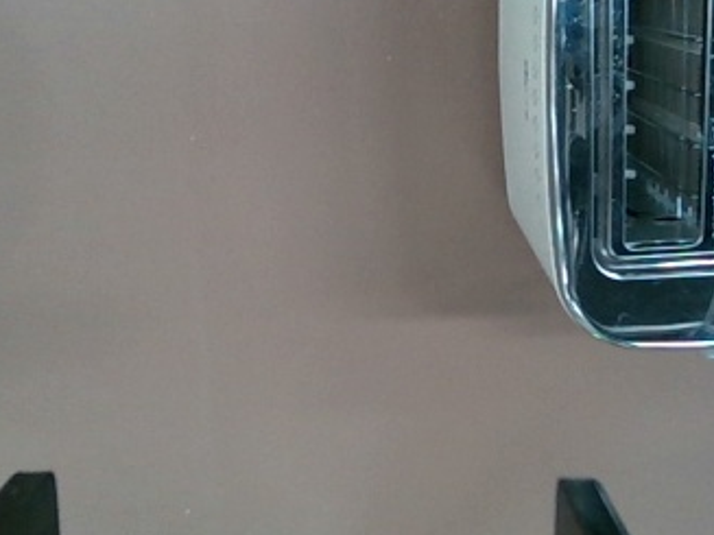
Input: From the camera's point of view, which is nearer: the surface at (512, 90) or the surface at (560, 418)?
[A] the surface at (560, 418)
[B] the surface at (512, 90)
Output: B
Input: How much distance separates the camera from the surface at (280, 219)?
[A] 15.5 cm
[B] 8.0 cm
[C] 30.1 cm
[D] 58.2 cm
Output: D
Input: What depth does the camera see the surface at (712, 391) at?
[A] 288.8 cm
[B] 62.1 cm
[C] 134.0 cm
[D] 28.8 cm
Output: B
